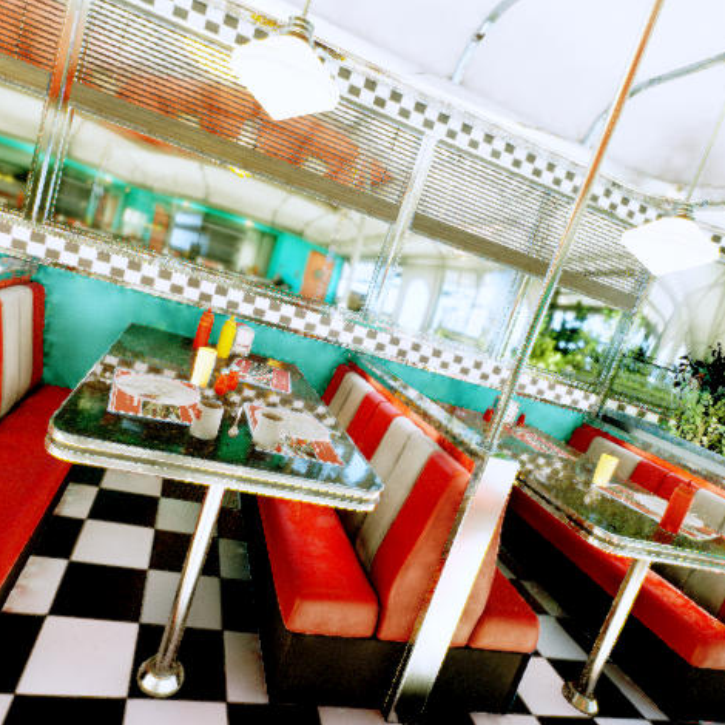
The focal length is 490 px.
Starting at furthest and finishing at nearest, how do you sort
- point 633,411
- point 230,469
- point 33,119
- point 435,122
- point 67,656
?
1. point 633,411
2. point 435,122
3. point 33,119
4. point 67,656
5. point 230,469

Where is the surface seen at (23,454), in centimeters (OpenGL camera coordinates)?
(-137, -37, -190)

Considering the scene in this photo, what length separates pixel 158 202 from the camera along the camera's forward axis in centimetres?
271

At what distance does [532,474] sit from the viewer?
2.42m

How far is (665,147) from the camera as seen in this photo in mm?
3395

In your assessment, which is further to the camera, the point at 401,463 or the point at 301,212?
the point at 301,212

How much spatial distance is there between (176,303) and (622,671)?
125 inches

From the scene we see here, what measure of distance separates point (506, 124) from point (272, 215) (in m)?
1.54

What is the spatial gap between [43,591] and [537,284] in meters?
3.36

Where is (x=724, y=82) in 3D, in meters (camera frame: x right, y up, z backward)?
(1.91, 1.49, -2.75)

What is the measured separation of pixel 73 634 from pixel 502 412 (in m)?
1.75

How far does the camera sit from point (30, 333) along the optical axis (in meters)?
2.40

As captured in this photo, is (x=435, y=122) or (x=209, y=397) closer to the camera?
(x=209, y=397)

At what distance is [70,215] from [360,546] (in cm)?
230

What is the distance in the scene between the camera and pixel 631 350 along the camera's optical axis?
13.1ft

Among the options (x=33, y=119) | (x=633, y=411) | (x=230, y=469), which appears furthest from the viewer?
(x=633, y=411)

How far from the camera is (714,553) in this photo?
7.06 feet

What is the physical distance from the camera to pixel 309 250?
304 centimetres

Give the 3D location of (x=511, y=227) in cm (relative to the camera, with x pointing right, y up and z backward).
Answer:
(100, 92, -343)

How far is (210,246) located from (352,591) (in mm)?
2039

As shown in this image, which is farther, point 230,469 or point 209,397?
point 209,397

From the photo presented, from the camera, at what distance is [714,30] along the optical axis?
7.81 ft

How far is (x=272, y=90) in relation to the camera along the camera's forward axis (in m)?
1.73
